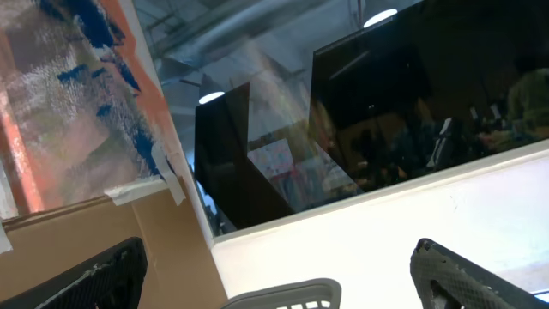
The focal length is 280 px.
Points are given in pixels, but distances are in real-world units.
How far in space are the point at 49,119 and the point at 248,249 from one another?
0.601 metres

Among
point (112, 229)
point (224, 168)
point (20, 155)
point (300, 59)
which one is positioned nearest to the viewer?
point (20, 155)

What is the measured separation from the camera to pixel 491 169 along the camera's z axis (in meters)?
0.642

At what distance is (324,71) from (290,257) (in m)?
0.537

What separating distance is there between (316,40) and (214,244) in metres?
0.691

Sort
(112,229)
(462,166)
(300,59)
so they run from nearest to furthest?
(112,229) → (462,166) → (300,59)

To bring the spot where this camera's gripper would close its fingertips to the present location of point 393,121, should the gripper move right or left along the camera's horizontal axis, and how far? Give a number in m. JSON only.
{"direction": "right", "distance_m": 0.304}

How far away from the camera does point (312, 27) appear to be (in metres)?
0.761

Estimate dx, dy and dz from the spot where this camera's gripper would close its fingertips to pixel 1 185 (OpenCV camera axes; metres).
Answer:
(-0.464, 0.019, 0.371)

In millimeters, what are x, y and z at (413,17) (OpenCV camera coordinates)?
(338, -338, 680)

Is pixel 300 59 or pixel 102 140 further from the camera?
pixel 300 59

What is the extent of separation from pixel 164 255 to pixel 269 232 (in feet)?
0.966

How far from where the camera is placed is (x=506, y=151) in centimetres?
64.9

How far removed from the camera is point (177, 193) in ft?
2.753

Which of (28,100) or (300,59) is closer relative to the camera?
(28,100)

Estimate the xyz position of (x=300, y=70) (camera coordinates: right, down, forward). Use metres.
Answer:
(0.068, -0.236, 0.785)

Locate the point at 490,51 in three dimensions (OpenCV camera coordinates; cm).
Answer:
(49.5, -23.8, 63.8)

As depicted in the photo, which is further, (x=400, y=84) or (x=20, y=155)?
(x=400, y=84)

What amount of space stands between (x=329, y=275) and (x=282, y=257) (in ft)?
0.468

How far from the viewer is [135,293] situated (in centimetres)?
9.5

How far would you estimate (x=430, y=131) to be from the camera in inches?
27.40

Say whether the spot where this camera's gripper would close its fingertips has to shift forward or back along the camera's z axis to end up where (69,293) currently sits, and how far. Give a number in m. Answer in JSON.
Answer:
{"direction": "back", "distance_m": 0.030}

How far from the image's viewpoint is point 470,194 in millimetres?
658

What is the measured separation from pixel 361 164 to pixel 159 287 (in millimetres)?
596

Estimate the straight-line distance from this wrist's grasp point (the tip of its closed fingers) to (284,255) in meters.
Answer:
0.771

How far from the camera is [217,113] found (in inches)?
34.76

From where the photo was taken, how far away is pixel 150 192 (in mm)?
746
